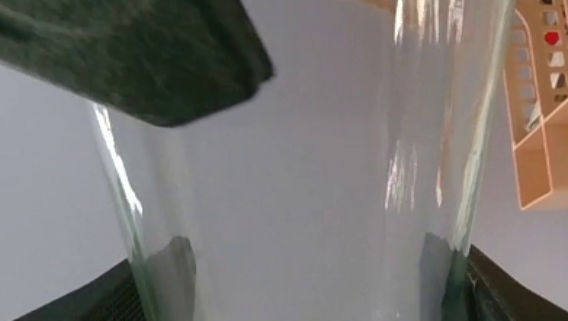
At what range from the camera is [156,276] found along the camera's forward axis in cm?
10.4

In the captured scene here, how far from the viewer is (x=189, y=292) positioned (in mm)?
102

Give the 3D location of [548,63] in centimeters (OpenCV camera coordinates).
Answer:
(24.0, -8.8, 55.2)

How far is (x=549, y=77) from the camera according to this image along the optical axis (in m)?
0.554

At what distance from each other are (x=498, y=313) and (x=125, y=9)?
0.227 ft

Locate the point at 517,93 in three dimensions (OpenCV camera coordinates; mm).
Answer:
(239, -68, 624)

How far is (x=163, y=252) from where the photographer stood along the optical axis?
3.93 inches

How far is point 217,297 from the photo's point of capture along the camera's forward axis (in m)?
0.101

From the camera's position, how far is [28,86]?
697 millimetres

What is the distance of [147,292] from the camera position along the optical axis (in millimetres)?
107

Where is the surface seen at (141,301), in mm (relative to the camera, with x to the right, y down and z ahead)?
(-24, 24, 107)

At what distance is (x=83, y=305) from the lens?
0.100 meters

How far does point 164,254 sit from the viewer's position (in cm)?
10.0
